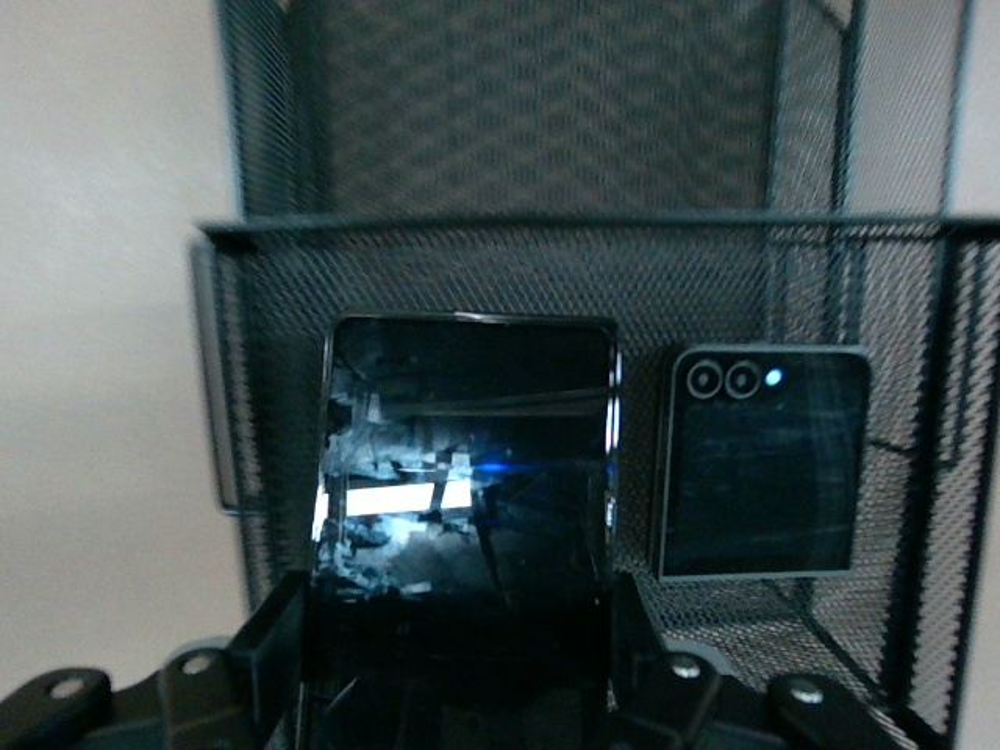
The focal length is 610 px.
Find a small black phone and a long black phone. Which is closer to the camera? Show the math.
Small black phone: at (764, 463), depth ≈ 20.8 cm
Long black phone: at (463, 467), depth ≈ 16.2 cm
Comparison: 16.2 < 20.8
Answer: long black phone
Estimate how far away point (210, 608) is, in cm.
34.0
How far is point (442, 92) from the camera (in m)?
0.30
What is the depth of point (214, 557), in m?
0.34
